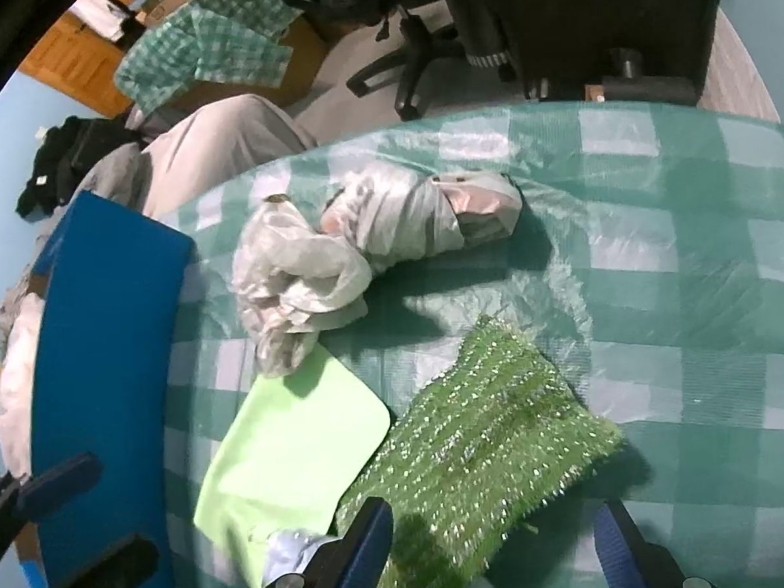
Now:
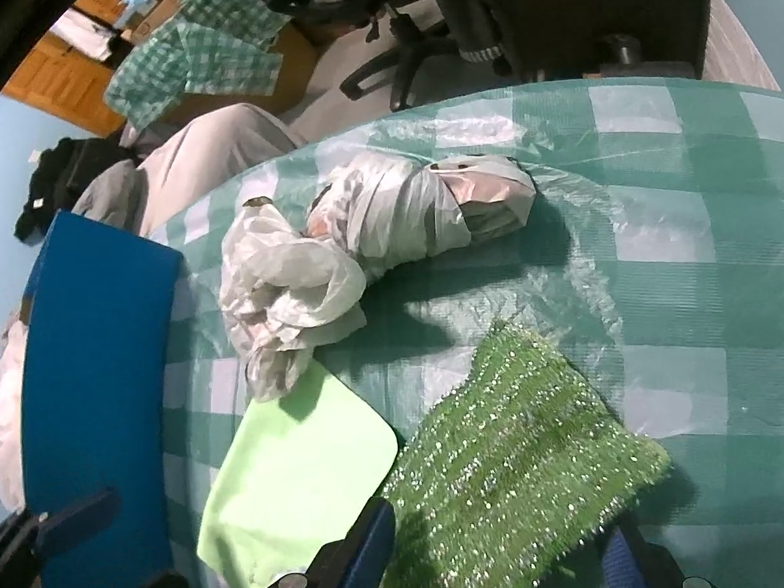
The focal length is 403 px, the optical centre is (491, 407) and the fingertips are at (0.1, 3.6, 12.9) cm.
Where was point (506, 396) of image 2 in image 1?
[486, 379]
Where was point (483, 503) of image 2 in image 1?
[462, 469]
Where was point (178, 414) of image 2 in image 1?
[182, 390]
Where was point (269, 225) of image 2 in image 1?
[287, 220]
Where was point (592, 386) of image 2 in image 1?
[562, 374]
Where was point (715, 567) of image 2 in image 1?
[670, 542]
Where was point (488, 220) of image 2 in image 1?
[480, 228]
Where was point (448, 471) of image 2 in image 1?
[434, 441]
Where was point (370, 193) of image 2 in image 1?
[380, 199]
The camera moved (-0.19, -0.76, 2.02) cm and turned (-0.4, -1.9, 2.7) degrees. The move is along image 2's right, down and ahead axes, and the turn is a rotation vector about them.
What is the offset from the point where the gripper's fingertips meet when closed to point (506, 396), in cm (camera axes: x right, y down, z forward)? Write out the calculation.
Same point in image 1: (486, 379)
Lens distortion: small
With the camera's turn undone = (486, 379) rotated by (0.4, 1.9, -2.7) degrees = (498, 376)
Disparity in y = 376 − 396 = -20 px
Pixels from centre = 376 − 407 = -31 px
Depth = (focal length × move down − pixels from centre × move ahead) ÷ disparity = (403 × (-0.76) − (-31) × 2.02) ÷ (-20) = (-306.28 − (-62.62)) ÷ (-20) = -243.66 ÷ (-20) = 12.2 cm
Right of the camera = (x − centre x) × depth ÷ focal length = (506 − 491) × 12.2 ÷ 403 = 0.5 cm
Down from the camera = (y − centre y) × depth ÷ focal length = (396 − 407) × 12.2 ÷ 403 = -0.3 cm
Offset = (right, down, depth) − fingertips = (0.5, -0.3, 12.2) − (0.1, 3.6, 12.9) = (0.4, -3.9, -0.7) cm
Would the fingertips close on that exact spot? no
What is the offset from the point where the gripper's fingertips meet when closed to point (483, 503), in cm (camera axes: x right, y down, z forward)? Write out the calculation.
Same point in image 1: (462, 469)
Lens distortion: small
With the camera's turn undone = (462, 469) rotated by (0.4, 1.9, -2.7) degrees = (478, 467)
Disparity in y = 467 − 503 = -36 px
Pixels from centre = 467 − 407 = 60 px
Depth = (focal length × move down − pixels from centre × move ahead) ÷ disparity = (403 × (-0.76) − 60 × 2.02) ÷ (-36) = (-306.28 − 121.2) ÷ (-36) = -427.48 ÷ (-36) = 11.9 cm
Right of the camera = (x − centre x) × depth ÷ focal length = (483 − 491) × 11.9 ÷ 403 = -0.2 cm
Down from the camera = (y − centre y) × depth ÷ focal length = (503 − 407) × 11.9 ÷ 403 = 2.8 cm
Offset = (right, down, depth) − fingertips = (-0.2, 2.8, 11.9) − (0.1, 3.6, 12.9) = (-0.3, -0.8, -1.0) cm
Would the fingertips close on that exact spot? yes
